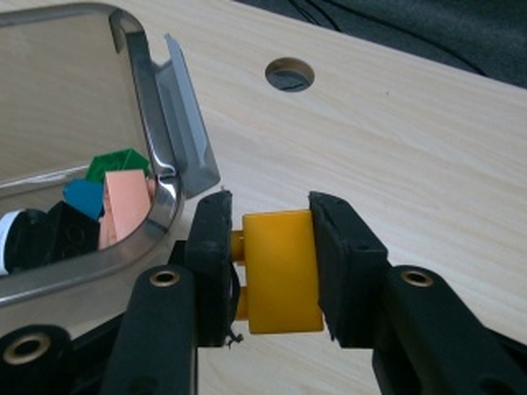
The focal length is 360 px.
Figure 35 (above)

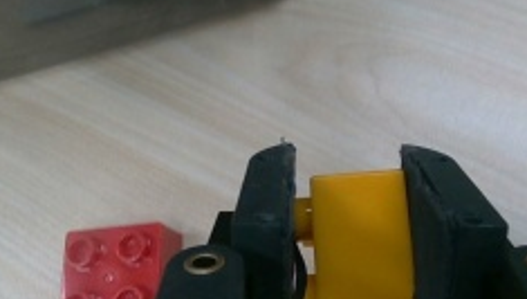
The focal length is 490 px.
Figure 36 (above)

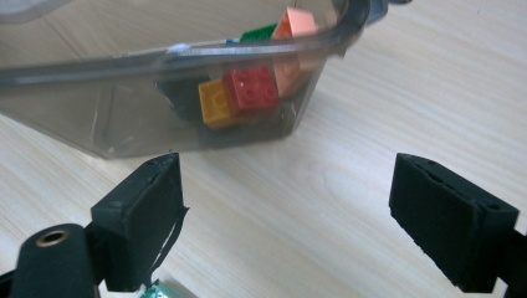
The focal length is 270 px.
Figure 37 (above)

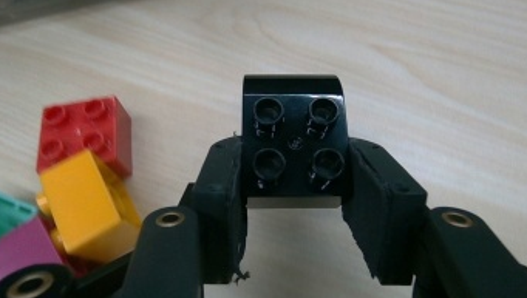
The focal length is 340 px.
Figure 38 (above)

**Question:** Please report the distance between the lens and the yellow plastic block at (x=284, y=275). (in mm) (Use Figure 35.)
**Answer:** 93

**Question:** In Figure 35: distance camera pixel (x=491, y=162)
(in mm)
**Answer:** 328

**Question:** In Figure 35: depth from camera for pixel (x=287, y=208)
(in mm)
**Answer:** 290

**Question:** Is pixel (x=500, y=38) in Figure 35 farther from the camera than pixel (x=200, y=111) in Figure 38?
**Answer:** Yes.

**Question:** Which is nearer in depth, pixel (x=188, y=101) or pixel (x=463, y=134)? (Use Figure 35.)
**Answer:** pixel (x=188, y=101)

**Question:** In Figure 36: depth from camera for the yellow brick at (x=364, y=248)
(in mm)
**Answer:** 90

